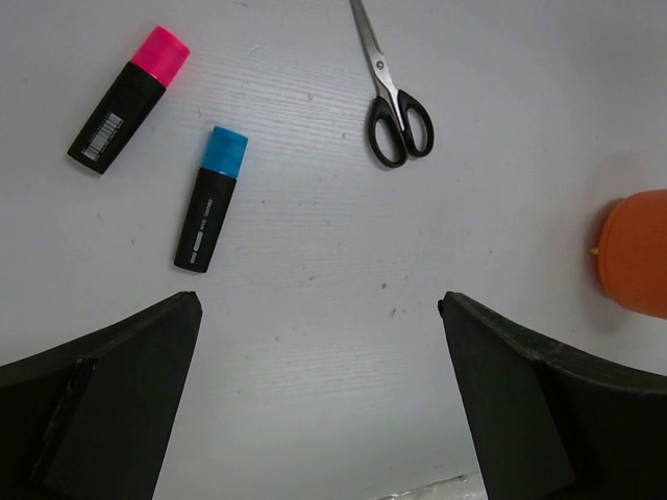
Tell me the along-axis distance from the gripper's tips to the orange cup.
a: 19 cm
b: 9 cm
a
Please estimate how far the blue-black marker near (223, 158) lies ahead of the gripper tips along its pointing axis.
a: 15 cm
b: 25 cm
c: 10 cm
a
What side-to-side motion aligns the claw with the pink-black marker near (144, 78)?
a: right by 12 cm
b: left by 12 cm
b
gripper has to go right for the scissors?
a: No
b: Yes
b
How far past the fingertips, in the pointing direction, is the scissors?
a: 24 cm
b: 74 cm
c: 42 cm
a
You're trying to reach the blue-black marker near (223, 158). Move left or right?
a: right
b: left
b
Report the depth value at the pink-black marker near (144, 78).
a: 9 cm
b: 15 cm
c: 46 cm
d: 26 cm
d
